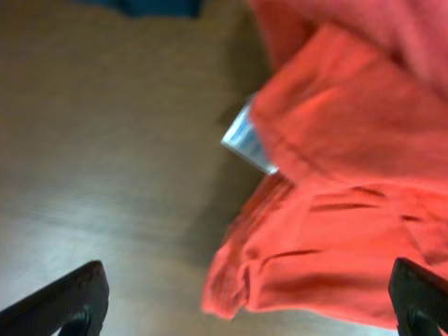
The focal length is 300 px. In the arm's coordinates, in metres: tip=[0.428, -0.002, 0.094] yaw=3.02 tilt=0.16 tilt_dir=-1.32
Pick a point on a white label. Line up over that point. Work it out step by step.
White label: at (249, 140)
Going straight down, the gripper lands at: (259, 173)
Error right in the image ≈ -0.005 m
Error up in the image ≈ 0.024 m
Image right, in the arm's axes = (cos(yaw), sin(yaw)) = (cos(3.02), sin(3.02)) = (-0.993, 0.121)
Image up, in the arm's axes = (-sin(yaw), cos(yaw)) = (-0.121, -0.993)
Move = error right × image right + error up × image up = -0.005 × (-0.993, 0.121) + 0.024 × (-0.121, -0.993) = (0.002, -0.024) m
New position = tip + move = (0.428, -0.002) + (0.002, -0.024) = (0.430, -0.026) m
Length of the move = √(0.002² + (-0.024)²) = 0.024 m
Lined up before the move (within 0.02 m)? 0.024 ≥ 0.02, so no
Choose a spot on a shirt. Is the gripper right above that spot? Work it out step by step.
Shirt: at (343, 232)
Going straight down, the gripper lands at: (259, 173)
Error right in the image ≈ 0.057 m
Error up in the image ≈ -0.039 m
Image right, in the arm's axes = (cos(yaw), sin(yaw)) = (cos(3.02), sin(3.02)) = (-0.993, 0.121)
Image up, in the arm's axes = (-sin(yaw), cos(yaw)) = (-0.121, -0.993)
Move = error right × image right + error up × image up = 0.057 × (-0.993, 0.121) + (-0.039) × (-0.121, -0.993) = (-0.052, 0.046) m
New position = tip + move = (0.428, -0.002) + (-0.052, 0.046) = (0.376, 0.044) m
Length of the move = √((-0.052)² + 0.046²) = 0.069 m
Lined up (within 0.02 m)? 0.069 ≥ 0.02, so no
